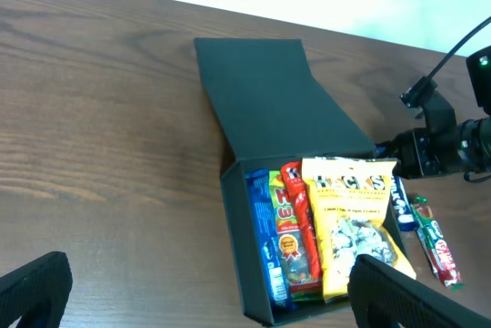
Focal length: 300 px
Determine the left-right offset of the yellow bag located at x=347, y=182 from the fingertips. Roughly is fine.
right by 0.18 m
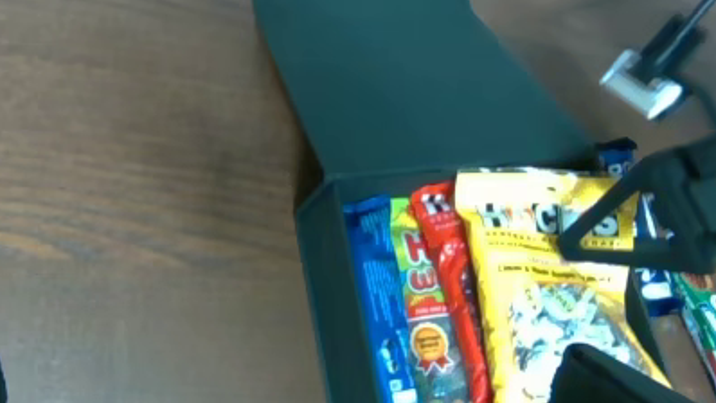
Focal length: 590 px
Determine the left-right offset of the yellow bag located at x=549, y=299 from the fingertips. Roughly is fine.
right by 0.17 m
